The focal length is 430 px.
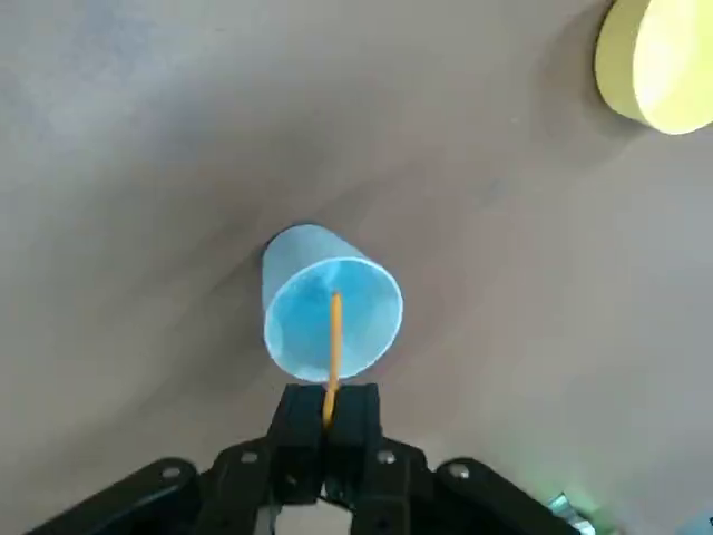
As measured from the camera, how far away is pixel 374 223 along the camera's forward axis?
30.4 cm

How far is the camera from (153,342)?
0.28m

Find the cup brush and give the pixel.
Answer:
(333, 351)

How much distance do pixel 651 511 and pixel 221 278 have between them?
703 millimetres

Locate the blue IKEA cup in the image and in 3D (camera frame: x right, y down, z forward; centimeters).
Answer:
(302,320), at (-3.7, 3.1, 27.7)

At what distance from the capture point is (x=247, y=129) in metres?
0.26

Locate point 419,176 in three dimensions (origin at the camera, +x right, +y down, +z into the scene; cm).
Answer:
(4.2, -6.7, 30.2)

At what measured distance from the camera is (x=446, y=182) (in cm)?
31.1

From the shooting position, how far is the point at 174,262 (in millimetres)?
269

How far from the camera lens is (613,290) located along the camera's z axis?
414 millimetres

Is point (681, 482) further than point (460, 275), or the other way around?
point (681, 482)

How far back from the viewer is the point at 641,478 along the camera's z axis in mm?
575

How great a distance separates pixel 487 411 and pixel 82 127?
395mm

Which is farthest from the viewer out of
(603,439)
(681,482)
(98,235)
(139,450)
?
(681,482)

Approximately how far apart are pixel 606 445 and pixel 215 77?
564 mm

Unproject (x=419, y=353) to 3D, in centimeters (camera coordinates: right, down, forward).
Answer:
(5.0, 6.9, 36.3)

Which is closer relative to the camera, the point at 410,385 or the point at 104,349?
the point at 104,349

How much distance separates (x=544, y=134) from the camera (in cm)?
32.4

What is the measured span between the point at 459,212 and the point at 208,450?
0.867 ft
